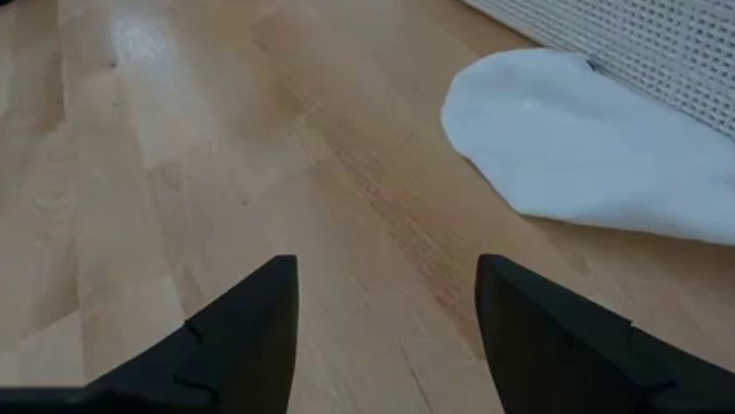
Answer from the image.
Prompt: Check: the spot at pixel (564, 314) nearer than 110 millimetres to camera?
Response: yes

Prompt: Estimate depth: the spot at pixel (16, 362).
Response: around 21.9 centimetres

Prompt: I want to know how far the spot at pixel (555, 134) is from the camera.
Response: around 21.4 centimetres

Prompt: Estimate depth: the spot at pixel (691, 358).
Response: around 7.0 centimetres

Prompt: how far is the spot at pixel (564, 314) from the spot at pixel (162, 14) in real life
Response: around 40.0 centimetres

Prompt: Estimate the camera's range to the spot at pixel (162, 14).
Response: around 40.0 centimetres

